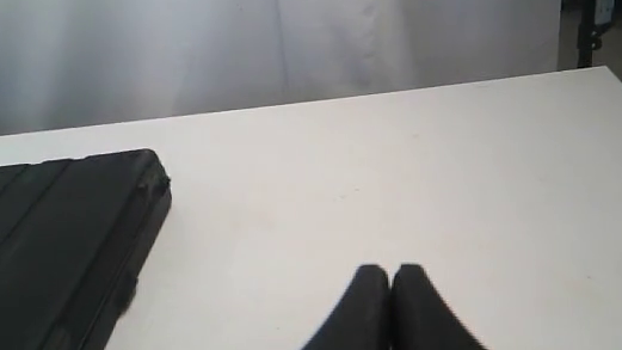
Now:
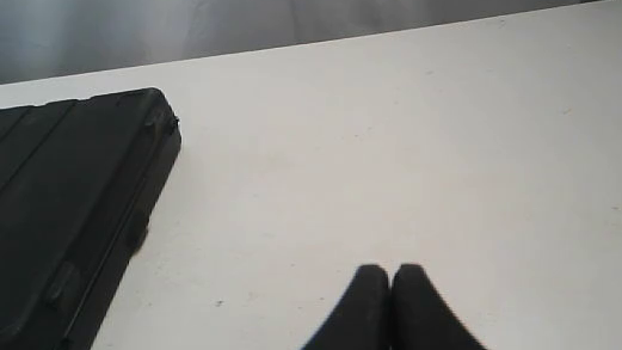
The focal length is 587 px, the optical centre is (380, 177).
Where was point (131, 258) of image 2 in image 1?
[118, 321]
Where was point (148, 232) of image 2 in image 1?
[135, 294]
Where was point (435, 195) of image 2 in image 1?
[418, 259]
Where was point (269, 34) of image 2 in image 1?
[260, 91]
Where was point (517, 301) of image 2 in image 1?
out of view
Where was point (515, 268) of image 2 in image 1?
[494, 334]
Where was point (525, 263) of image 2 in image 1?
[504, 330]
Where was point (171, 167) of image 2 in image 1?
[161, 226]
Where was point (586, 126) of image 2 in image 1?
[563, 193]
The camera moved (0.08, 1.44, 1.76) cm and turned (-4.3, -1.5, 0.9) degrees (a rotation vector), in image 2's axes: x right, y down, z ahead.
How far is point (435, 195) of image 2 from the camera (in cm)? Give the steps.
Same point in image 1: (418, 259)
Lens distortion: small
Without the rotation = (418, 259) rotated by (4.3, 1.5, -0.9) degrees = (434, 214)
Parallax in y = 214 - 195 = 19 px
Pixels from centre = 214 - 177 = 37 px
Depth = (focal length × move down - pixels from centre × move ahead) / parallax = (587 × 1.44 - 37 × 1.76) / 19 = (845.28 - 65.12) / 19 = 780.16 / 19 = 41.1 cm
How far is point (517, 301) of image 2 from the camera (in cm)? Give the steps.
Same point in image 1: out of view, so can't triangulate
Depth by eye ≈ 33.5 cm
